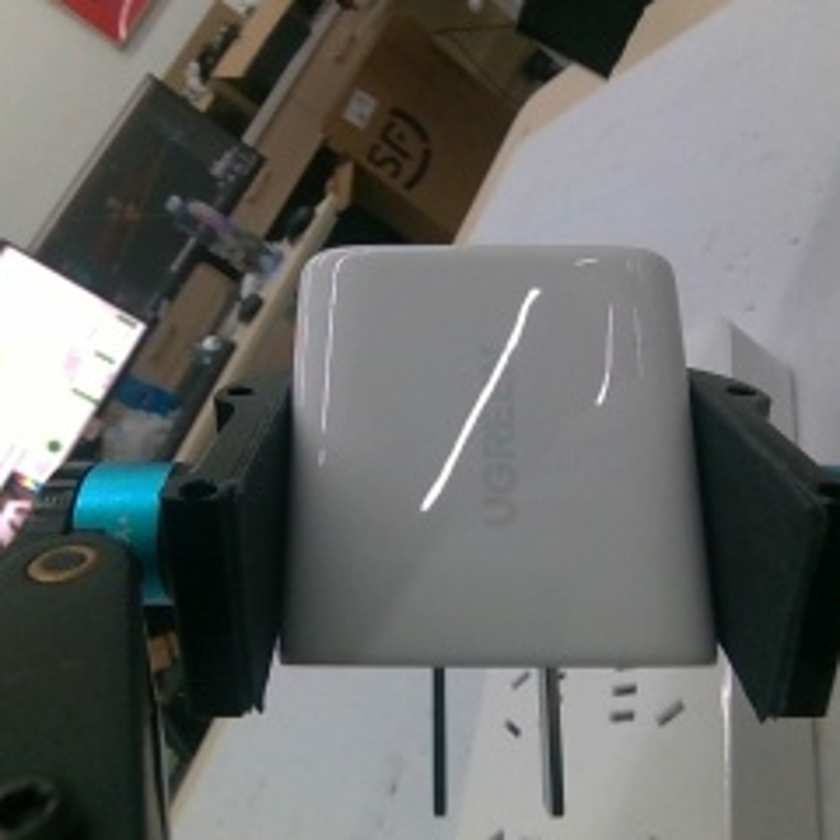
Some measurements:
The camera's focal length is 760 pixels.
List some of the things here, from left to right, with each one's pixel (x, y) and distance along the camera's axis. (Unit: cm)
1. black monitor: [113, 232], 178.2 cm
2. cardboard box: [425, 134], 258.9 cm

